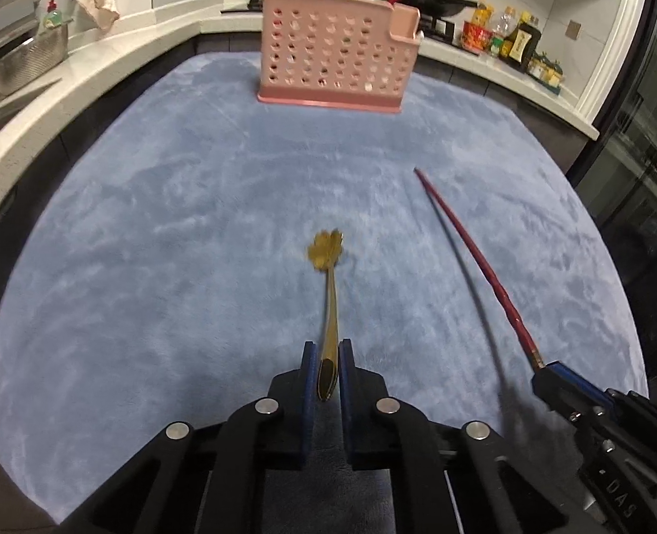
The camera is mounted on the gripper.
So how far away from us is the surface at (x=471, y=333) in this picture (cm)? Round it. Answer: 18 cm
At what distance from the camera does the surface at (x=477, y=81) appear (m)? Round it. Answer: 0.63 m
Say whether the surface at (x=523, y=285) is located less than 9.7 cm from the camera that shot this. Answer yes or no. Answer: no
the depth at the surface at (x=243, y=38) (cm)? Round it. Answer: 55 cm
